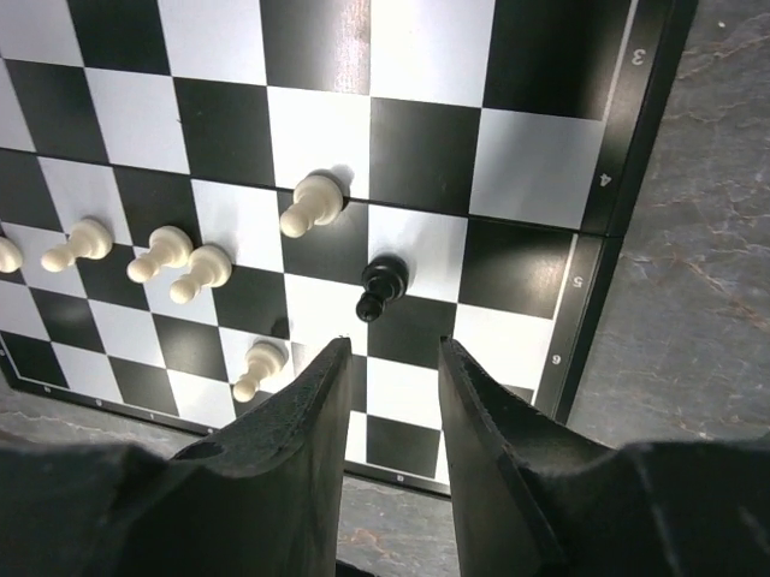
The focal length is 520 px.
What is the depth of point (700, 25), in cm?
13.2
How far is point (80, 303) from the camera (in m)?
0.224
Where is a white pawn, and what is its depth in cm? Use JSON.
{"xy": [0, 257], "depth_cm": 21.3}
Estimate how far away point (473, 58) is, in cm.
13.4
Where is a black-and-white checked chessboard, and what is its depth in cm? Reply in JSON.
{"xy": [142, 114], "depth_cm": 16.7}
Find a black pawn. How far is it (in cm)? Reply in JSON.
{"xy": [386, 275], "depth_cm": 17.1}
